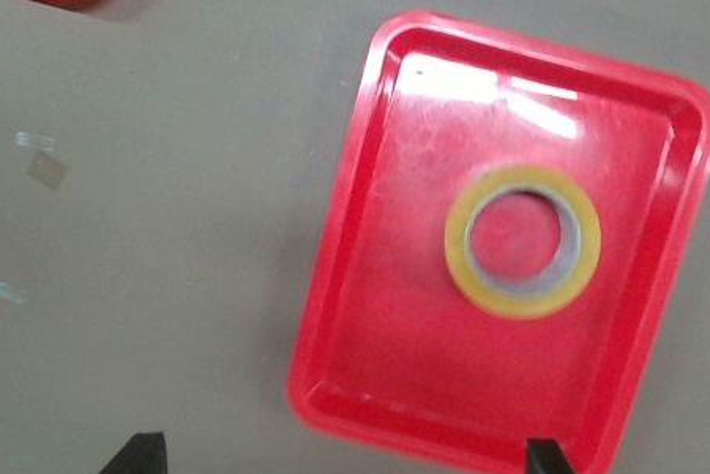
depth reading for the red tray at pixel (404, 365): 50.7 centimetres
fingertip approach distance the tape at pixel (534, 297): 28.3 centimetres
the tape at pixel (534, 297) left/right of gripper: right
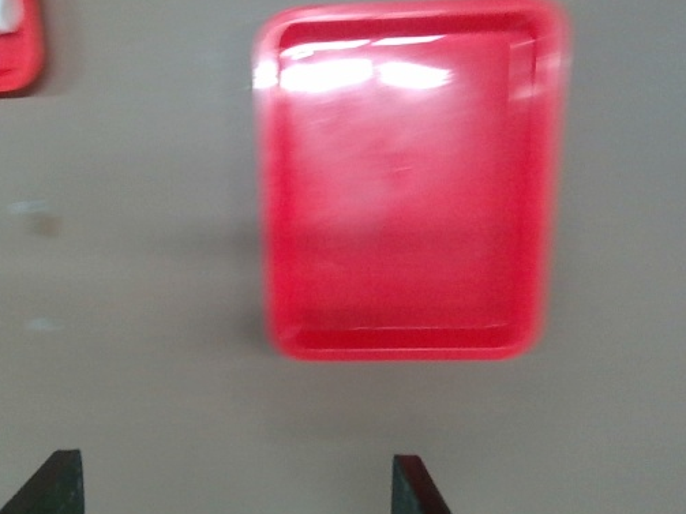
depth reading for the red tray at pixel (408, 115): 50.0 centimetres
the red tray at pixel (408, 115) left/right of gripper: right
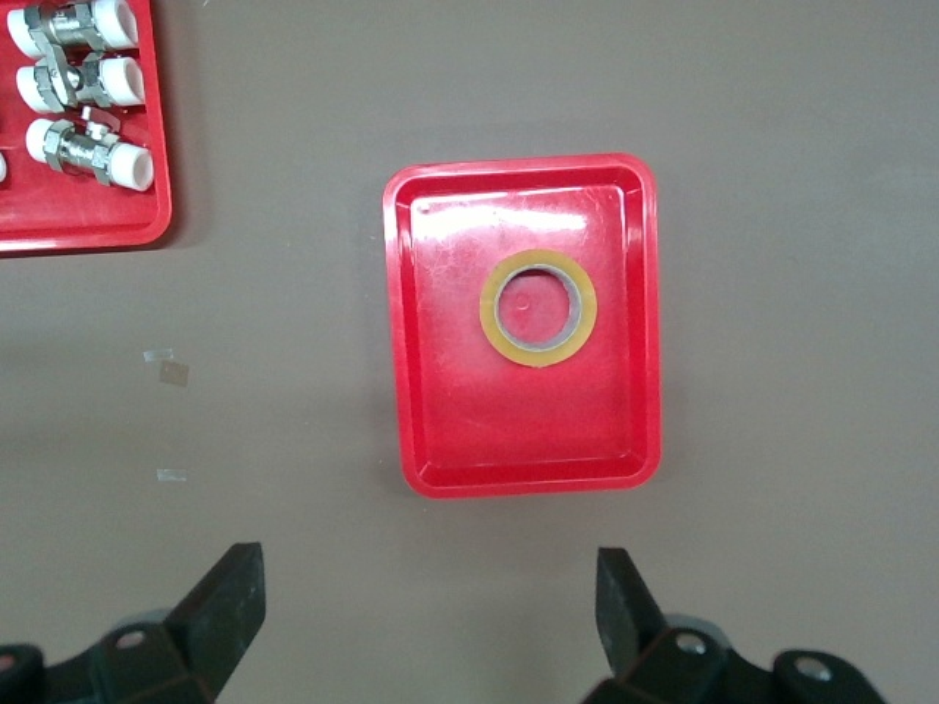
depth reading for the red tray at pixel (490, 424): 60.3 centimetres
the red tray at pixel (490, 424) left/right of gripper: right
